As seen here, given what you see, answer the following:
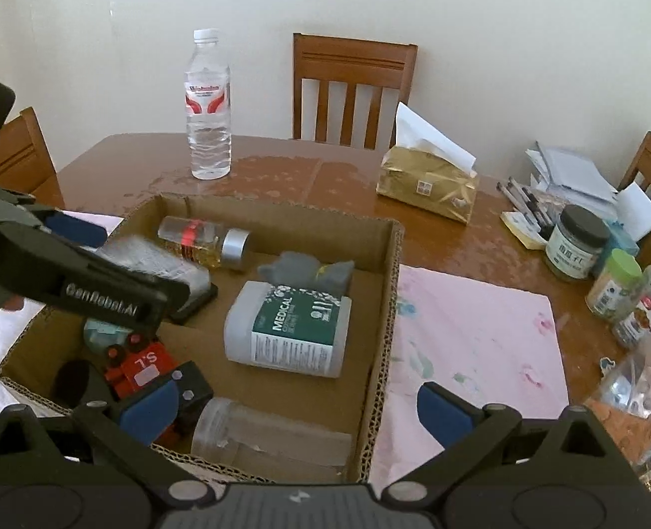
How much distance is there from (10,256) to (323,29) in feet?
3.898

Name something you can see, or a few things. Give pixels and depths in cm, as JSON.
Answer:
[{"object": "pink cloth", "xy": [472, 344], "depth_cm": 31.9}, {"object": "wooden tabletop", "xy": [501, 254], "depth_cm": 43.2}, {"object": "silver lid", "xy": [236, 248], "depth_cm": 32.5}]

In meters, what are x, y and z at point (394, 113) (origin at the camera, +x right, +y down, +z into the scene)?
(0.227, -0.490, 1.122)

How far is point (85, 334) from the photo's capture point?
0.832ft

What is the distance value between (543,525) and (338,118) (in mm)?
1238

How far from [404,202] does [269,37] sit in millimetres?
914

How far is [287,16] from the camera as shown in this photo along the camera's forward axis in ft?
3.273

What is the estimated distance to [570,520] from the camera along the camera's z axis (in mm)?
38

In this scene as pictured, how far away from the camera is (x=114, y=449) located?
0.060 meters

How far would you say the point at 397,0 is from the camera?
3.009 ft

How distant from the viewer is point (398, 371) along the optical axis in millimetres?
294

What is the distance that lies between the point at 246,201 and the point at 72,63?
1495 millimetres

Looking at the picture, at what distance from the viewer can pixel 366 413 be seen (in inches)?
8.37

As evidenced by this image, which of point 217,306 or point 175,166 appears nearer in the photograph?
point 217,306

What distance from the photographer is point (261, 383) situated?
25.8cm

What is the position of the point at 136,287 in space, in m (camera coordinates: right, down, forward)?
(-0.080, 0.009, 0.142)

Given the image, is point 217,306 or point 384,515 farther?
point 217,306
